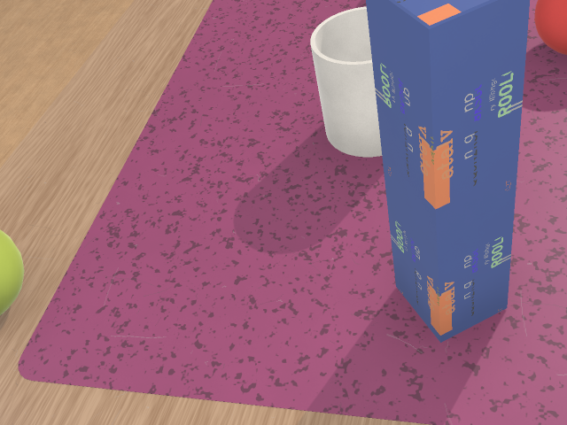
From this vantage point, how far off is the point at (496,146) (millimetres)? Looks like 292 millimeters.
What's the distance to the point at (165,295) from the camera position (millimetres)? About 429 millimeters from the camera.
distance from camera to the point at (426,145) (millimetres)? That's 281 millimeters.
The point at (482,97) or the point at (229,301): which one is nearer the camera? The point at (482,97) is nearer the lens.
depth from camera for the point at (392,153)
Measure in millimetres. The depth is 318 millimeters.
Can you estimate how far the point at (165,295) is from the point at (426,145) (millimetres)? The distance is about 211 millimeters.
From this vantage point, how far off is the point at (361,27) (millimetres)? The depth is 486 millimeters.
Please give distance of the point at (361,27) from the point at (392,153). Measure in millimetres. It's about 197 millimeters.
